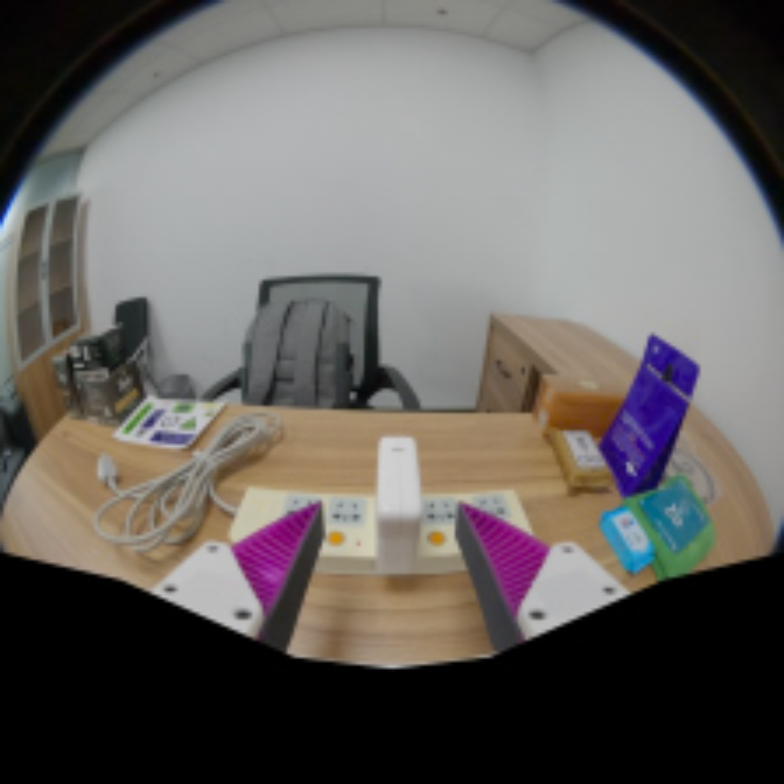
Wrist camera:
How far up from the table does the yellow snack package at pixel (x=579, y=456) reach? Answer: approx. 3.1cm
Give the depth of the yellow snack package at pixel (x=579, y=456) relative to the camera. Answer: approx. 32.4cm
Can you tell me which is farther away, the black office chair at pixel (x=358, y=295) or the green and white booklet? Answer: the black office chair
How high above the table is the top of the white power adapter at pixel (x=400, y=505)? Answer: approx. 11.3cm
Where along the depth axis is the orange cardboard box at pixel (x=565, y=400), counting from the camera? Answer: approx. 38.1cm
